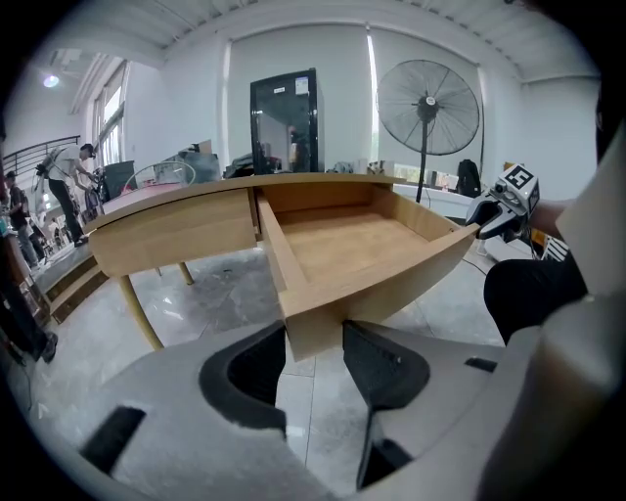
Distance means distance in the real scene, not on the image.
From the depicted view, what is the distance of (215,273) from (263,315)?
422 millimetres

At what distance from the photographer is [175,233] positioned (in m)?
0.207

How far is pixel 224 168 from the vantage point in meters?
1.503

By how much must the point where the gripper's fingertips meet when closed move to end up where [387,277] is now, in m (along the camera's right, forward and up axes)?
(0.045, -0.013, 0.033)

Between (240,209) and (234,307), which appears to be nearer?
(240,209)

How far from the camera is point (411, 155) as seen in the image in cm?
141.7

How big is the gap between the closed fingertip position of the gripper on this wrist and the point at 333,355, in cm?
39.2

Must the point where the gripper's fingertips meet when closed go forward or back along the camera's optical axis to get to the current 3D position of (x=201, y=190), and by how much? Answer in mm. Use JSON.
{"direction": "forward", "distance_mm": 74}

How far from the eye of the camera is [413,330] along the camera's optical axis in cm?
42.3

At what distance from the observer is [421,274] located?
115 mm

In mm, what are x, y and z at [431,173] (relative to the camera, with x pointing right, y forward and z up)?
(1528, 1476, 963)

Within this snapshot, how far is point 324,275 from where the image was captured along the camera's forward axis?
0.531ft

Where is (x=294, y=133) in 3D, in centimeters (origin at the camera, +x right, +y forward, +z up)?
(-9.7, 67.4, 61.8)

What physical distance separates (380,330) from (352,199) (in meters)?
0.392

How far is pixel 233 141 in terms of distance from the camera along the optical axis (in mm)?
1447

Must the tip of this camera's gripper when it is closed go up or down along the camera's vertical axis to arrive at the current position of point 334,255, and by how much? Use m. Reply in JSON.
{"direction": "up", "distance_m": 0.044}

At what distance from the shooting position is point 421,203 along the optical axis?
1439mm

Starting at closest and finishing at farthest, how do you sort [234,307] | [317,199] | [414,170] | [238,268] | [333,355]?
[317,199] < [333,355] < [234,307] < [238,268] < [414,170]

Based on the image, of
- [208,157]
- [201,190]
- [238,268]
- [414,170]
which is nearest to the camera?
[201,190]

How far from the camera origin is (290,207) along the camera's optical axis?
0.311 meters

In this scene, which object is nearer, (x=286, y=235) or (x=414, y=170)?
(x=286, y=235)

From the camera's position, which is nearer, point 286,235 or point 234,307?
point 286,235

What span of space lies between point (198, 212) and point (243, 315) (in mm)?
443

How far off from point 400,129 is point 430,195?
3.108 feet

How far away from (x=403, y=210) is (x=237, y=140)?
6.594 feet

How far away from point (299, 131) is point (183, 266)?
929 millimetres

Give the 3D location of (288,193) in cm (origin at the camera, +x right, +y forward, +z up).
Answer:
(-5.6, 31.8, 12.4)
